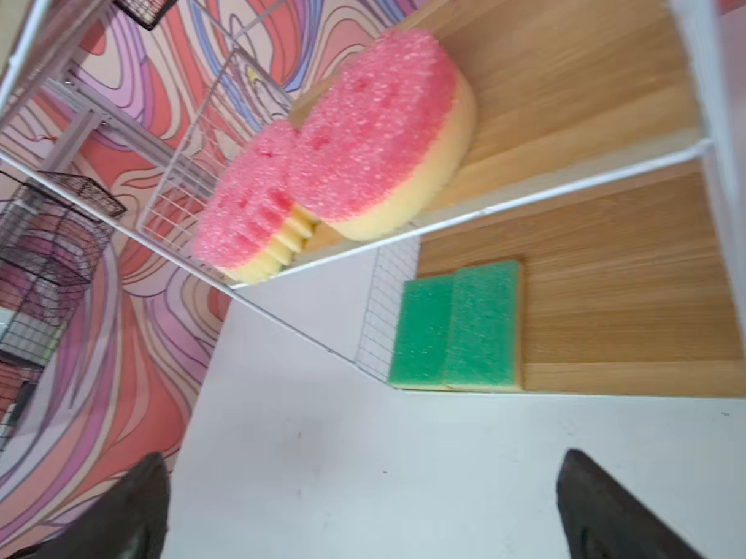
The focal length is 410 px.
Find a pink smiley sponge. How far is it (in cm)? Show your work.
Location: (386, 134)
Endpoints: (320, 220), (449, 59)
Apparent span = √((449 − 320)² + (220 − 59)²) = 206 px
Actual span ≈ 9.2 cm
Distance from the camera = focal length × actual span ÷ apparent span = 410 × 9.2 ÷ 206 = 18.3 cm
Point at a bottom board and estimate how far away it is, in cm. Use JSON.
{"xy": [627, 295], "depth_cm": 34.7}
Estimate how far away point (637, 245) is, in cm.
36.0
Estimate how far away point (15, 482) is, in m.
0.597
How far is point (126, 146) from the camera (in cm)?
80.1
